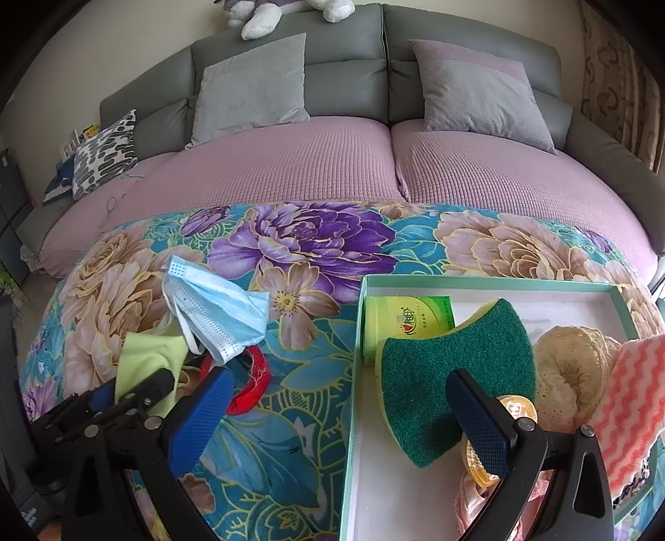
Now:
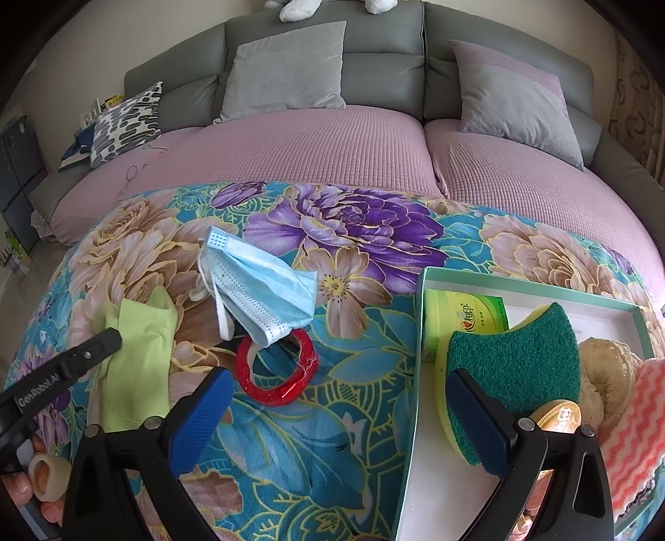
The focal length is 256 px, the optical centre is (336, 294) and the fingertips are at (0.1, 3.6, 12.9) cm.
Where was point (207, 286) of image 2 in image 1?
[171, 309]
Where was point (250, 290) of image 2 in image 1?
[208, 311]
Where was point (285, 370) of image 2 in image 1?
[244, 382]
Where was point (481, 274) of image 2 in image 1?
[427, 276]
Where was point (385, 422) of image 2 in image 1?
[334, 425]
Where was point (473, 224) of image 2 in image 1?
[427, 225]
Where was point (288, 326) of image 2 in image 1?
[241, 345]
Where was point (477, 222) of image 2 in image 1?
[432, 221]
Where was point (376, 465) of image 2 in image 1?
[327, 466]
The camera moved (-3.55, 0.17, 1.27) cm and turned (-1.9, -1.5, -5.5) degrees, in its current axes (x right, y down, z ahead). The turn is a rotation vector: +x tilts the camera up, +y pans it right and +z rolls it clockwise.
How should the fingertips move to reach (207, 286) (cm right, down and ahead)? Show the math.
Match in image 1: (171, 309)
Lens distortion: too large to triangulate
Depth ≈ 15.2 cm
Right of the camera ≈ -8.5 cm
Down from the camera ≈ -0.5 cm
Offset = (right, down, depth) - fingertips = (-8.5, -0.5, 15.2) - (0.1, 3.6, 12.9) = (-8.6, -4.1, 2.3) cm
Would the fingertips close on that exact spot? no
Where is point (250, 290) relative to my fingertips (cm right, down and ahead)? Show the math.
Match in image 1: (208, 311)
Lens distortion: too large to triangulate
Depth ≈ 15.4 cm
Right of the camera ≈ -5.4 cm
Down from the camera ≈ -0.3 cm
Offset = (right, down, depth) - fingertips = (-5.4, -0.3, 15.4) - (0.1, 3.6, 12.9) = (-5.5, -3.9, 2.5) cm
Would the fingertips close on that exact spot? no
